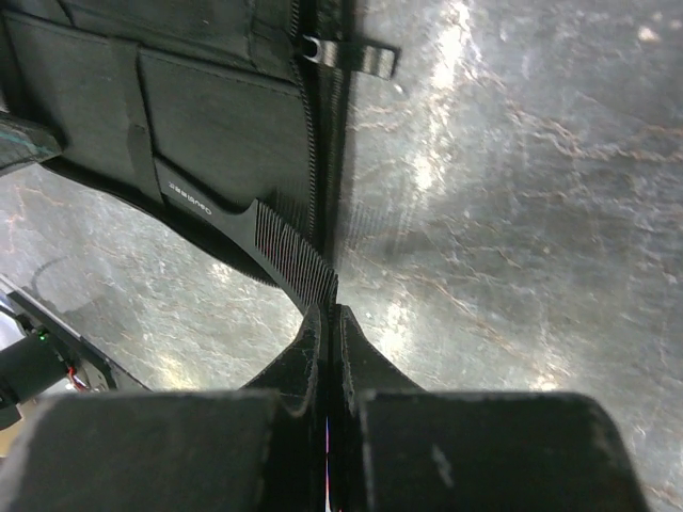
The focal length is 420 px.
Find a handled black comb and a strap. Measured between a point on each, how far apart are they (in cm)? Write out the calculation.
Handled black comb: pixel (273, 244), depth: about 17.5 cm
Strap: pixel (124, 50), depth: about 18.2 cm
Offset across the image: about 10.9 cm
Depth offset = 18.2 - 17.5 = 0.7 cm
Straight-line distance = sqrt(offset across the image^2 + depth offset^2) = sqrt(10.9^2 + 0.7^2) = 10.9 cm
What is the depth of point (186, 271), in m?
0.25
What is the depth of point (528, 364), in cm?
14.8
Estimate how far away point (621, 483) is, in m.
0.03
